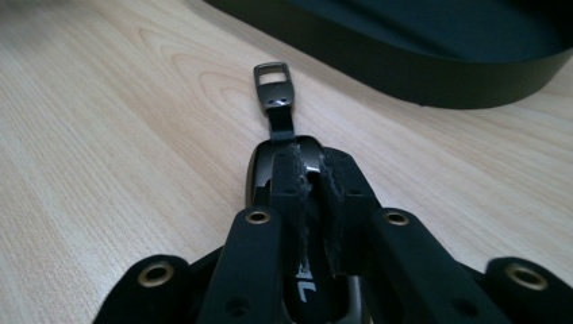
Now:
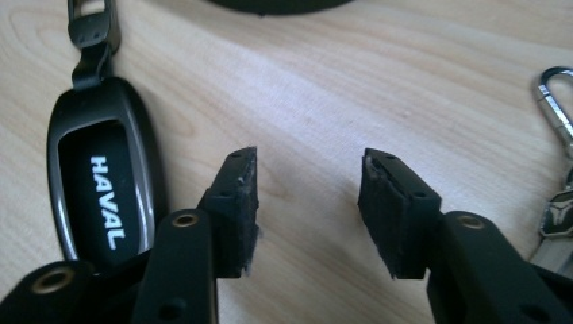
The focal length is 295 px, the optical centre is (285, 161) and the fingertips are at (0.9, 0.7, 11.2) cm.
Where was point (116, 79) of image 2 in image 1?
[307, 137]
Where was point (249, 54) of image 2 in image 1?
[414, 135]
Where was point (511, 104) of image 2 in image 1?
out of view
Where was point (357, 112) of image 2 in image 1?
[534, 205]
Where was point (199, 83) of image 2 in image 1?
[368, 153]
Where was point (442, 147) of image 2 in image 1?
out of view
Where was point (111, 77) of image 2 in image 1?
[298, 135]
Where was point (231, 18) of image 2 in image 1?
[394, 103]
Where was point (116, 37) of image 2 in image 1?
[293, 103]
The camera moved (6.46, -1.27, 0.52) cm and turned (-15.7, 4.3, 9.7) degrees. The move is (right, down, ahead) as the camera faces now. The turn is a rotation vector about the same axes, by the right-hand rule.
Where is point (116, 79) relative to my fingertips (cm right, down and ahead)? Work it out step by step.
Match in image 1: (307, 137)
Lens distortion: small
Without the rotation = (307, 137) rotated by (15.7, -4.3, -9.7) degrees = (274, 50)
Parallax in x = 274 − 116 = 158 px
Pixels from centre = 274 − 285 = -11 px
Depth = (focal length × move right − pixels from centre × move ahead) ÷ parallax = (295 × 6.46 − (-11) × 0.52) ÷ 158 = (1905.7 − (-5.72)) ÷ 158 = 1911.42 ÷ 158 = 12.1 cm
Right of the camera ≈ -7.0 cm
Down from the camera ≈ -3.5 cm
Offset = (right, down, depth) − fingertips = (-7.0, -3.5, 12.1) − (0.9, 0.7, 11.2) = (-7.9, -4.2, 0.9) cm
Between the fingers? no
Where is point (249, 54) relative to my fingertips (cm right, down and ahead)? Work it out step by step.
Match in image 1: (414, 135)
Lens distortion: small
Without the rotation = (414, 135) rotated by (15.7, -4.3, -9.7) degrees = (383, 31)
Parallax in x = 383 − 249 = 134 px
Pixels from centre = 383 − 285 = 98 px
Depth = (focal length × move right − pixels from centre × move ahead) ÷ parallax = (295 × 6.46 − 98 × 0.52) ÷ 134 = (1905.7 − 50.96) ÷ 134 = 1854.74 ÷ 134 = 13.8 cm
Right of the camera = (x − centre x) × depth ÷ focal length = (249 − 285) × 13.8 ÷ 295 = -1.7 cm
Down from the camera = (y − centre y) × depth ÷ focal length = (54 − 161) × 13.8 ÷ 295 = -5.0 cm
Offset = (right, down, depth) − fingertips = (-1.7, -5.0, 13.8) − (0.9, 0.7, 11.2) = (-2.6, -5.7, 2.6) cm
Between the fingers? no
